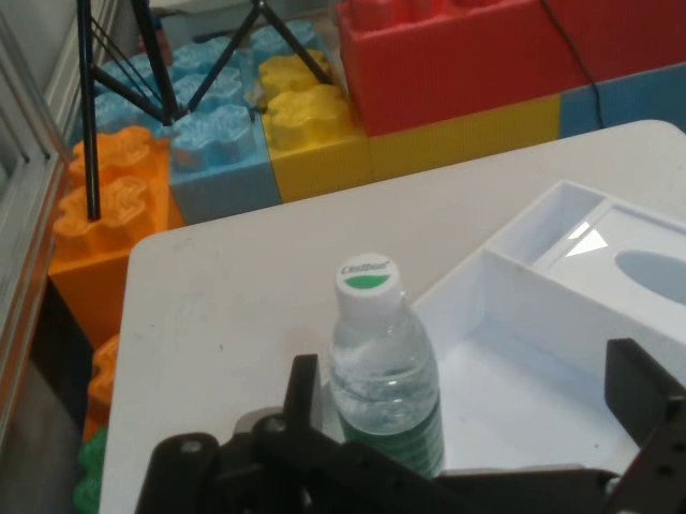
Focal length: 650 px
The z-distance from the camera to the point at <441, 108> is nine hundred twenty-seven millimetres.
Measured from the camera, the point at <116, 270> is eight hundred six millimetres away.
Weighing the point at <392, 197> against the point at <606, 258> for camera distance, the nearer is the point at <606, 258>.
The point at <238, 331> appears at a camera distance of five hundred forty-five millimetres.
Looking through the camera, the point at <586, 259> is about four hundred forty-eight millimetres away.
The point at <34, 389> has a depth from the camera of eight hundred seventy millimetres.
